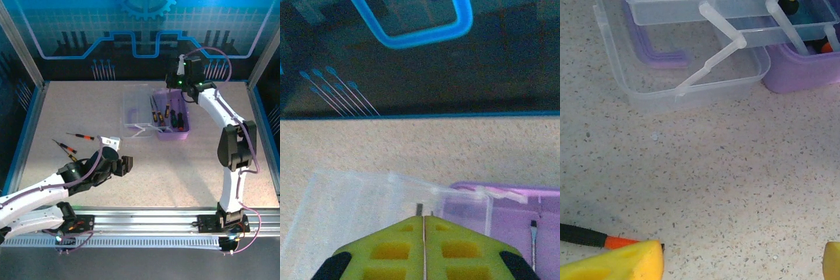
What's the forward offset of the purple handle near (662, 59) from the fingertips along the tool axis (centimetres)? Roughly is fine. Just the number. 26
Quick one: lateral offset from the jaws to the purple handle near (662, 59) (centimetres)? Roughly is fine. left 10
My hand camera: how far up or down to the purple handle near (662, 59) from my aim (centimetres)? Roughly is fine. up 4
